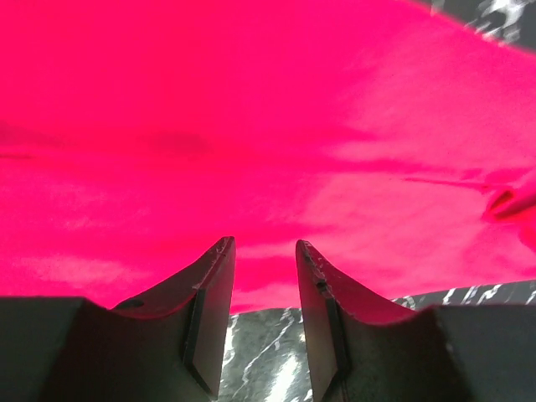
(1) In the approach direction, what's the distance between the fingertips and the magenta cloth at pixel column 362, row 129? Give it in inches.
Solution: 3.9
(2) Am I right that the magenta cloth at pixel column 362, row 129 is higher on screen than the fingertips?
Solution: yes
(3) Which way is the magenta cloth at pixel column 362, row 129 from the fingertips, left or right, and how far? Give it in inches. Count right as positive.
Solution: +2.5
